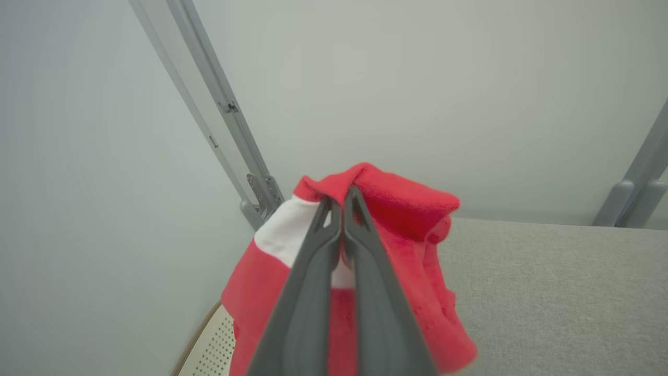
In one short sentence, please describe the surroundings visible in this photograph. The setting is a plain, pale enclosure with light walls, metal rails and a grey, speckled surface.
Checking: how far is the perforated light panel at 209,350 from my camera right now, in centimetres? Just the number. 55.7
What depth would a depth sensor at the camera report for the point at 504,347, in centimetres? Just the number. 26.1
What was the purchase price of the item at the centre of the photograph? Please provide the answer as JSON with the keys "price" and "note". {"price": null, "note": "The price cannot be determined from the photograph."}
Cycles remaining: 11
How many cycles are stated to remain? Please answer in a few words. 11 cycles remain.
For the point at 62,172 and the point at 548,303, how much farther from the camera is the first, in centimetres? Just the number. 7.0
what is distance of the point at 455,142 to the camera
(Unit: centimetres) Just the number. 62.1
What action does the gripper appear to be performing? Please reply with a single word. Grasping
